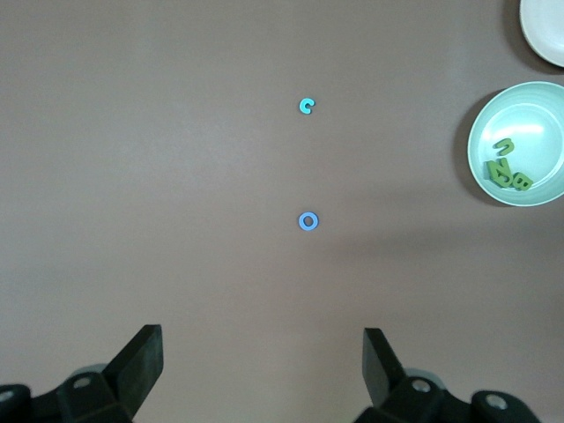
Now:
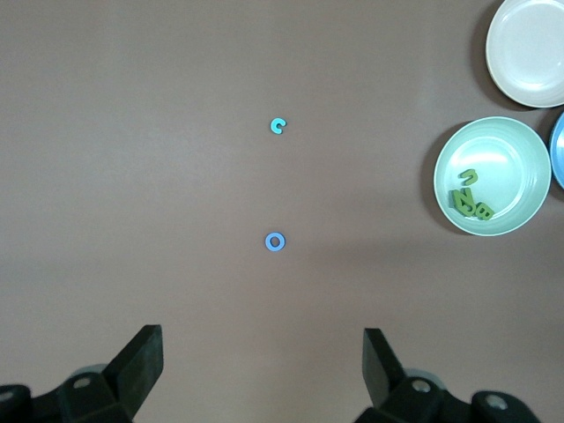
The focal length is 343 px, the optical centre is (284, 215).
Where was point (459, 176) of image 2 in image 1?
[494, 146]
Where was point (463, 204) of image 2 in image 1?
[499, 174]
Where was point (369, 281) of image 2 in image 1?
[404, 257]
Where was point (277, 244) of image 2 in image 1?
[310, 223]
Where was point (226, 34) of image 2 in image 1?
[251, 18]
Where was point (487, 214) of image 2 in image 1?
[526, 184]
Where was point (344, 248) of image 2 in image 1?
[377, 225]
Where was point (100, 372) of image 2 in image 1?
on the gripper
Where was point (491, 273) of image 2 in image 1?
[531, 245]
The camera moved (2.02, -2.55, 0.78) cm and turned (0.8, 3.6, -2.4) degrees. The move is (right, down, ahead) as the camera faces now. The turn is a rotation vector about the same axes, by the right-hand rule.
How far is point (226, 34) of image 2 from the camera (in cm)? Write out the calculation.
Same point in image 1: (251, 18)
Lens distortion: small
With the camera's turn undone = (251, 18) rotated by (-0.8, -3.6, 2.4) degrees = (238, 21)
Disparity in y = 21 − 34 = -13 px
Pixels from centre = 21 − 215 = -194 px
Depth = (focal length × move down − pixels from centre × move ahead) ÷ disparity = (343 × (-2.55) − (-194) × 0.78) ÷ (-13) = (-874.65 − (-151.32)) ÷ (-13) = -723.33 ÷ (-13) = 55.6 cm
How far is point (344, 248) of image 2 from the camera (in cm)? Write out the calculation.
Same point in image 1: (377, 225)
Lens distortion: small
With the camera's turn undone = (377, 225) rotated by (-0.8, -3.6, 2.4) degrees = (354, 233)
Disparity in y = 233 − 248 = -15 px
Pixels from centre = 233 − 215 = 18 px
Depth = (focal length × move down − pixels from centre × move ahead) ÷ disparity = (343 × (-2.55) − 18 × 0.78) ÷ (-15) = (-874.65 − 14.04) ÷ (-15) = -888.69 ÷ (-15) = 59.2 cm
